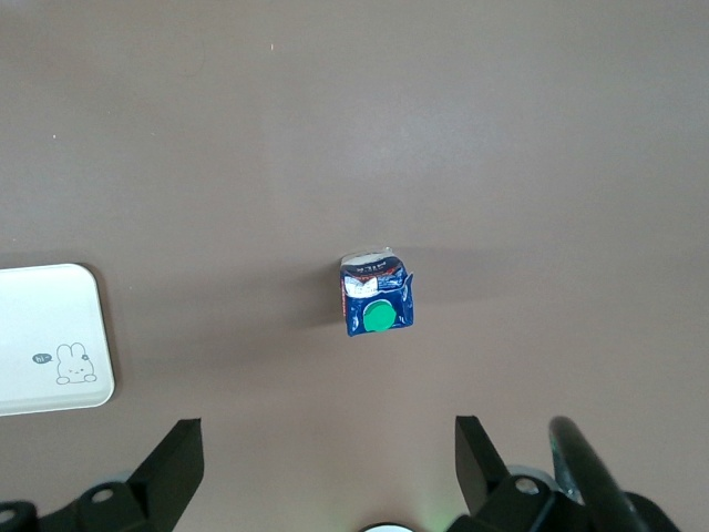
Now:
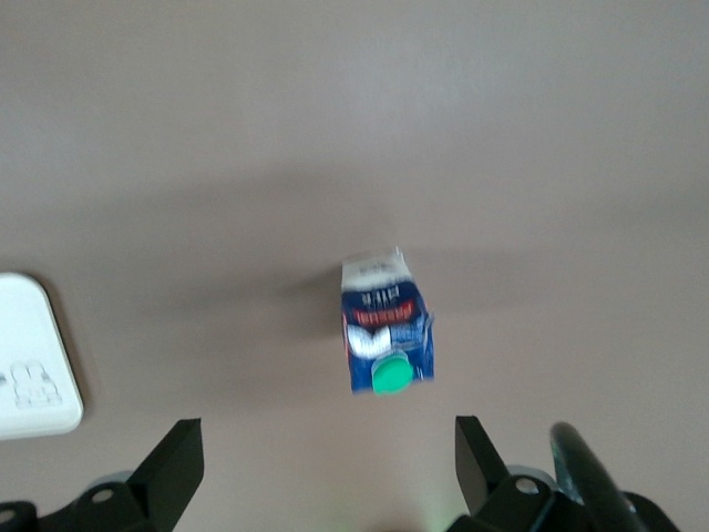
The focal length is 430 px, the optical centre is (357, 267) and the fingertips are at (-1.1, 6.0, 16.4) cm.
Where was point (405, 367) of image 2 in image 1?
[389, 309]
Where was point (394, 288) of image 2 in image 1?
[382, 262]
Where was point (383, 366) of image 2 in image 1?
[372, 308]
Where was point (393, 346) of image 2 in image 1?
[379, 292]
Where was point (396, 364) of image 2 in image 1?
[381, 306]
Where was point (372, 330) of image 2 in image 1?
[363, 281]
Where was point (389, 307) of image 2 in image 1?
[377, 271]
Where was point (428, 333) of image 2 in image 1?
[407, 286]
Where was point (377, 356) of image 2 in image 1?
[367, 297]
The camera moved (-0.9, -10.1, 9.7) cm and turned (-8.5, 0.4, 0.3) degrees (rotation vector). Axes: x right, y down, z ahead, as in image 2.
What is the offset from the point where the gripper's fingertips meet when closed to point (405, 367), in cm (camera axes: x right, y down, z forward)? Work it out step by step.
Match in image 1: (389, 309)
Lens distortion: small
Without the rotation = (389, 309) rotated by (8.5, -0.4, -0.3) degrees = (386, 245)
Shift in y = 245 − 367 = -122 px
Pixels from centre = 245 − 267 = -22 px
Depth = (focal length × move down − pixels from centre × move ahead) ÷ shift = (430 × (-10.1) − (-22) × 9.7) ÷ (-122) = (-4343 − (-213.4)) ÷ (-122) = -4129.6 ÷ (-122) = 33.8 cm
Right of the camera = (x − centre x) × depth ÷ focal length = (405 − 357) × 33.8 ÷ 430 = 3.8 cm
Down from the camera = (y − centre y) × depth ÷ focal length = (367 − 267) × 33.8 ÷ 430 = 7.9 cm
From the fingertips = (right, down, depth) − fingertips = (3.8, 7.9, 33.8) − (-1.1, 6.0, 16.4) = (4.9, 1.9, 17.4) cm
Would closing now pinch that exact spot? no
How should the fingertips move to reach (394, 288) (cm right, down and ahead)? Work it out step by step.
Match in image 1: (382, 262)
Lens distortion: small
Without the rotation = (382, 262) rotated by (8.5, -0.4, -0.3) degrees = (379, 198)
Shift in y = 198 − 288 = -90 px
Pixels from centre = 198 − 267 = -69 px
Depth = (focal length × move down − pixels from centre × move ahead) ÷ shift = (430 × (-10.1) − (-69) × 9.7) ÷ (-90) = (-4343 − (-669.3)) ÷ (-90) = -3673.7 ÷ (-90) = 40.8 cm
Right of the camera = (x − centre x) × depth ÷ focal length = (394 − 357) × 40.8 ÷ 430 = 3.5 cm
Down from the camera = (y − centre y) × depth ÷ focal length = (288 − 267) × 40.8 ÷ 430 = 2.0 cm
From the fingertips = (right, down, depth) − fingertips = (3.5, 2.0, 40.8) − (-1.1, 6.0, 16.4) = (4.6, -4.0, 24.4) cm
Would closing now pinch that exact spot? no
